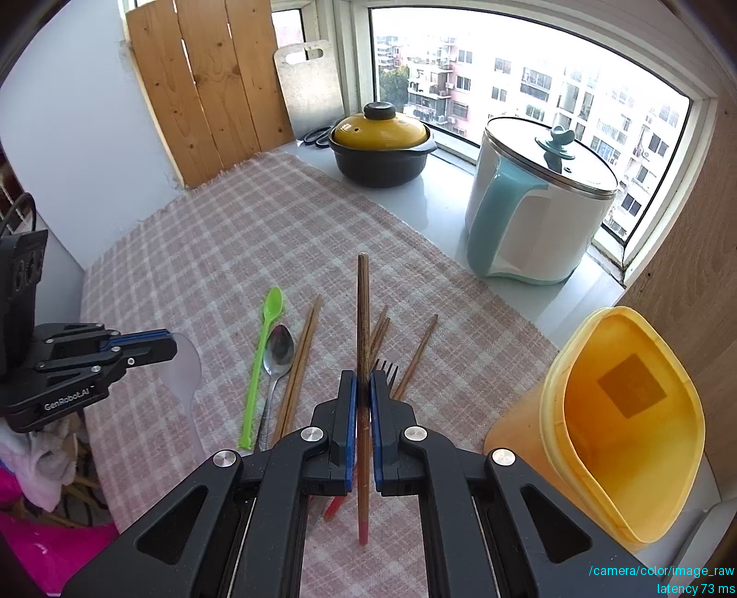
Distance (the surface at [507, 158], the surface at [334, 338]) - 9.6 in.
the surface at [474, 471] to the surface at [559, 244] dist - 10.6 in.
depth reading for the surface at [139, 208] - 16.9 in.
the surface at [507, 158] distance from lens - 8.3 in.
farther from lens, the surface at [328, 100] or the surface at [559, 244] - The surface at [328, 100].
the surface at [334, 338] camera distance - 11.0 in.
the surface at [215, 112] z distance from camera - 16.0 in.
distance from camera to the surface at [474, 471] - 2.6 in.
